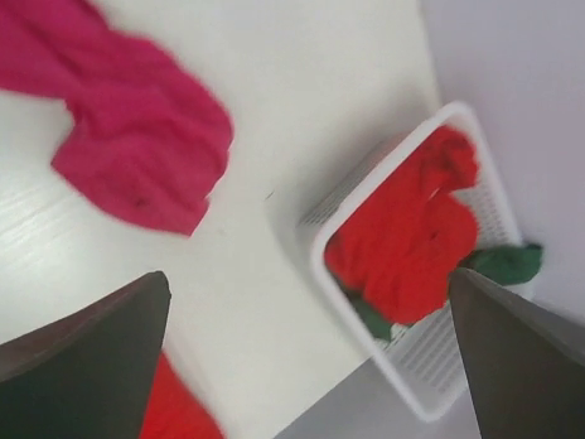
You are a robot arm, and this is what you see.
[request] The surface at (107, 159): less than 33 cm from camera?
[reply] no
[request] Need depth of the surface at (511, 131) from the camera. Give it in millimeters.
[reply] 584 mm
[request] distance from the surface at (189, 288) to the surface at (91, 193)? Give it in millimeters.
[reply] 135 mm
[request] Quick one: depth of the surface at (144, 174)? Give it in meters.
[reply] 0.458 m
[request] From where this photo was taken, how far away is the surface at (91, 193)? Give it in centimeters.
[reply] 44.6 cm
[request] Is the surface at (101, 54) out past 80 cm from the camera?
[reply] no
